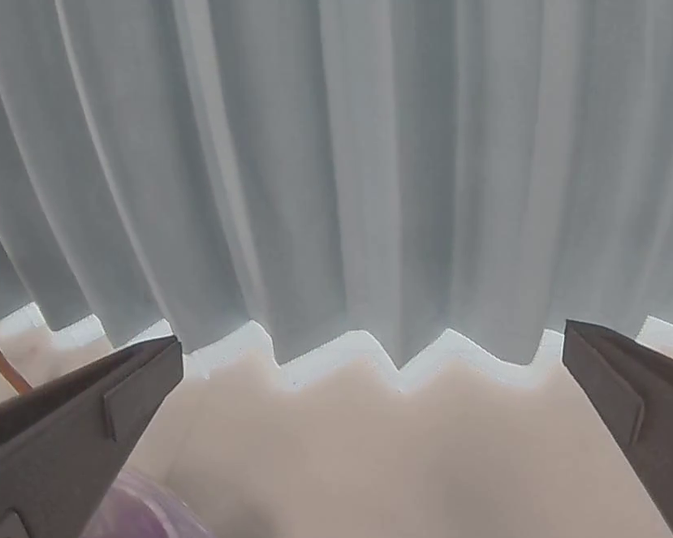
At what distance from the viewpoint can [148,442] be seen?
756 mm

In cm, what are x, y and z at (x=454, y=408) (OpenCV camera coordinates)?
(20.0, 25.2, 74.0)

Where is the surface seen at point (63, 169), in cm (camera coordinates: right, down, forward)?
(-47.2, -14.2, 64.7)

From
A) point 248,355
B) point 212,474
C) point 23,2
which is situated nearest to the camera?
point 23,2

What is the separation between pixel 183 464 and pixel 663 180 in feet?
2.87

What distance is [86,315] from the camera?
0.95m

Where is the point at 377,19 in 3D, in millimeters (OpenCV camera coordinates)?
(44, -277, 413)

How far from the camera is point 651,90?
421mm

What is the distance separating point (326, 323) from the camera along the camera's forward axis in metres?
0.82

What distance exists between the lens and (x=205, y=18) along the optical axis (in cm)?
42.3

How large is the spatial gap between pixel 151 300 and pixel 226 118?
52.8 centimetres

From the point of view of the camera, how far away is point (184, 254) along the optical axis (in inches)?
28.67

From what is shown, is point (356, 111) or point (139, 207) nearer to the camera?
point (356, 111)

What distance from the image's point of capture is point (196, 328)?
2.721 feet

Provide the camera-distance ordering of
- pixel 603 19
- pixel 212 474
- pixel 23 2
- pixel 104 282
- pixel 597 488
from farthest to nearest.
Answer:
pixel 104 282 → pixel 212 474 → pixel 597 488 → pixel 23 2 → pixel 603 19

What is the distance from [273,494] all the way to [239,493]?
0.05m

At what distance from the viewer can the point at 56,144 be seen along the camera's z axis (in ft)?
2.03

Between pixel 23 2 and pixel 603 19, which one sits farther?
pixel 23 2

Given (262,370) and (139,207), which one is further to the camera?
(262,370)

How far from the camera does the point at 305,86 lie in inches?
20.89

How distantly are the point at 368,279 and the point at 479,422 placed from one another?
0.31 metres

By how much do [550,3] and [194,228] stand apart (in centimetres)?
63.5

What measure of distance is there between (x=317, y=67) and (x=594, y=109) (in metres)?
0.38
